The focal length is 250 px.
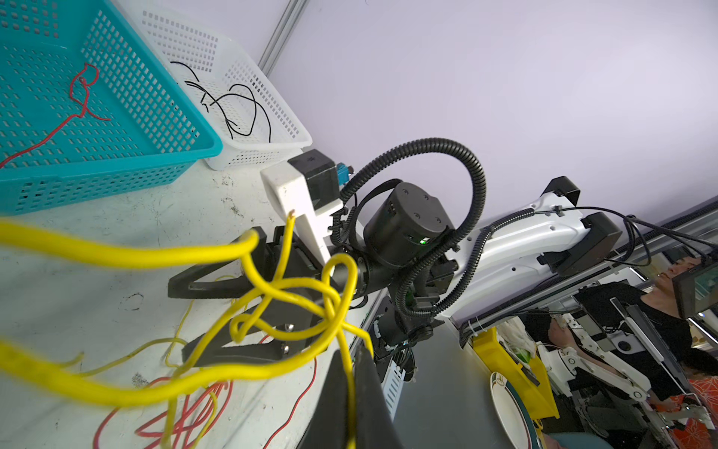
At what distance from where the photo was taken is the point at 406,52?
2.187ft

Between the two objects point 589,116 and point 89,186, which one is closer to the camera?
point 89,186

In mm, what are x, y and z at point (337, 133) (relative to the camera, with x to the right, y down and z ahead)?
(-46, -260, 799)

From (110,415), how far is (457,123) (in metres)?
0.789

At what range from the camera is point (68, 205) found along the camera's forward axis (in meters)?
0.311

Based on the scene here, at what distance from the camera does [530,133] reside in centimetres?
62.0

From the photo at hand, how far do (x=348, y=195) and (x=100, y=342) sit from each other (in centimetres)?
30.2

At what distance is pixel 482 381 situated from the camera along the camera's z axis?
736 mm

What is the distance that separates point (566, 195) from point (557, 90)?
1.284ft

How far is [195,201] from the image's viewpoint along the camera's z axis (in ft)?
1.426

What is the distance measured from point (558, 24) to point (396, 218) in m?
0.651

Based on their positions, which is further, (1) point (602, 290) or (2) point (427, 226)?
(1) point (602, 290)

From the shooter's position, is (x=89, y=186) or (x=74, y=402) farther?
(x=89, y=186)

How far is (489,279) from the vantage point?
0.395 meters

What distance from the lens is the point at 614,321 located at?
648 millimetres

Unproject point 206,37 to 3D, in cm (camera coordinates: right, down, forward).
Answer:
(-34.3, -40.4, 59.5)

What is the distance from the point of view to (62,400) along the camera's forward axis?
22.6 centimetres

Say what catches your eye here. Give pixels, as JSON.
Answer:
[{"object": "yellow cable", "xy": [272, 289]}]
